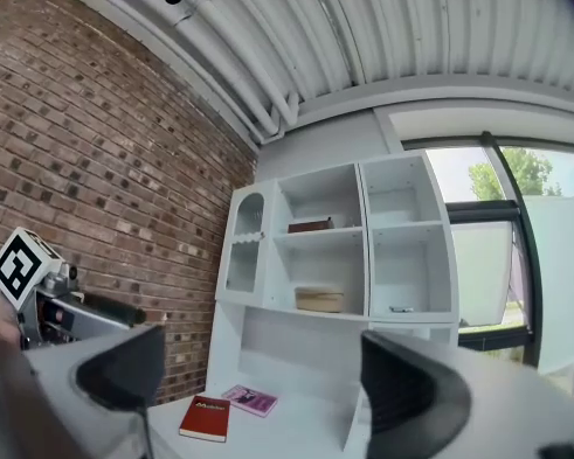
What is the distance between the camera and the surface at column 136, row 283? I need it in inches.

roughly 21.7in

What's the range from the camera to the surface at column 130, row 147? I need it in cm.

roughly 56.7cm

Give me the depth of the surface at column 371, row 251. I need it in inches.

roughly 23.2in

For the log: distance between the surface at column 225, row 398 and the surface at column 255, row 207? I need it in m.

roughly 0.966m

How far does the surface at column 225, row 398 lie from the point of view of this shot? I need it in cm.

roughly 56.9cm

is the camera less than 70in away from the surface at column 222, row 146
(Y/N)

Y

